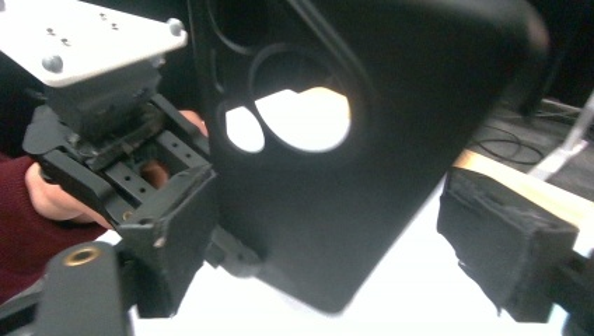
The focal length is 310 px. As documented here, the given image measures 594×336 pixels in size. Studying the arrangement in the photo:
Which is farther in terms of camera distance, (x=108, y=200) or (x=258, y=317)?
(x=258, y=317)

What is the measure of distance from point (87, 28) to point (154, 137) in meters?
0.07

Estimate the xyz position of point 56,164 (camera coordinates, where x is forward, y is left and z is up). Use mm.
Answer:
(151, 120, 1)

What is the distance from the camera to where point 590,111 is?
1.28 m

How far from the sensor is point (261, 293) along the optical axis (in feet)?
1.01

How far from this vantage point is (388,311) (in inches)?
11.29

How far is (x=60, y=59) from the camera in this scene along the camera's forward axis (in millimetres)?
123

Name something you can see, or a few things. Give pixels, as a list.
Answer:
- case (329,182)

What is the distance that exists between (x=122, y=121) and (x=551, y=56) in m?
1.79

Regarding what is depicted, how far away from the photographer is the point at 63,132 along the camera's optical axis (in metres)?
0.16

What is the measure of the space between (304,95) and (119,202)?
552 millimetres

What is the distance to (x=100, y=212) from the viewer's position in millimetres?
151

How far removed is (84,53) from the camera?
12.9 cm

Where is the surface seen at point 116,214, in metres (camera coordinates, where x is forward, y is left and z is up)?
(0.146, 0.087, -0.023)

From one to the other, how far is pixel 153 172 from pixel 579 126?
5.783 ft

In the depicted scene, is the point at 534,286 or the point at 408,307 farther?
the point at 408,307

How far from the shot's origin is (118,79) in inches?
6.26

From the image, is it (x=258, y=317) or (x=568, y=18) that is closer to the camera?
(x=258, y=317)
